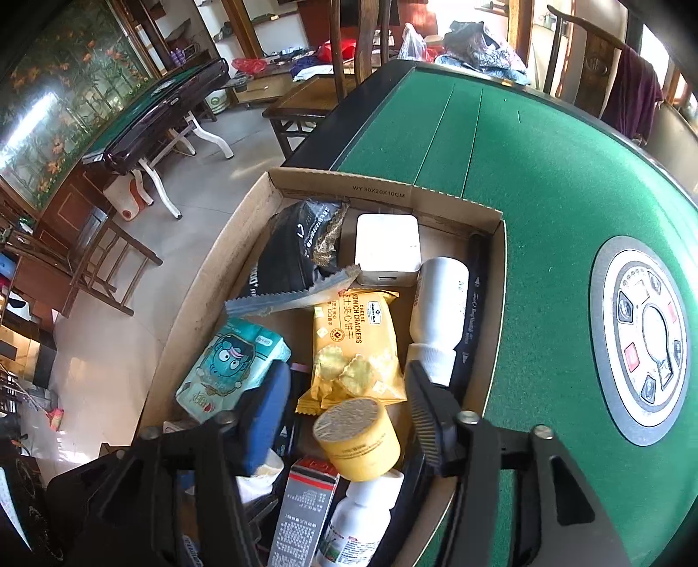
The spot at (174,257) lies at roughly 1.32 metres from the camera.
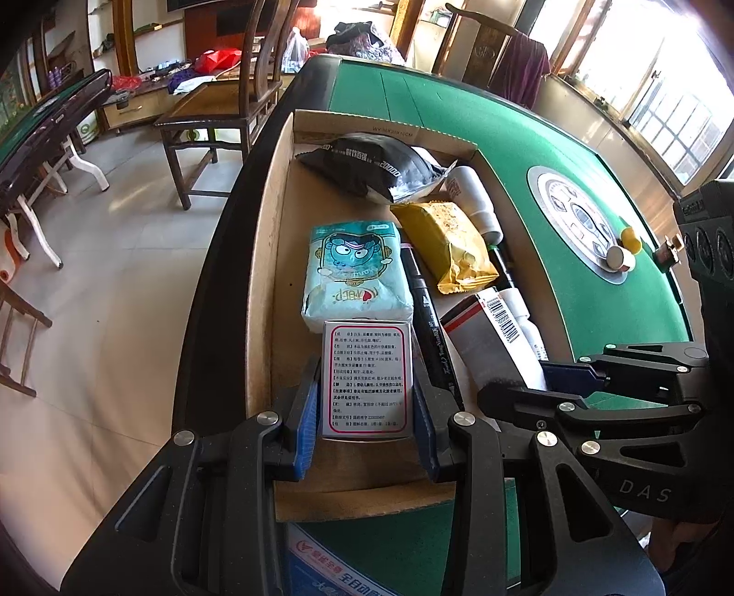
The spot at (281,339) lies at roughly 0.16 metres from the camera.
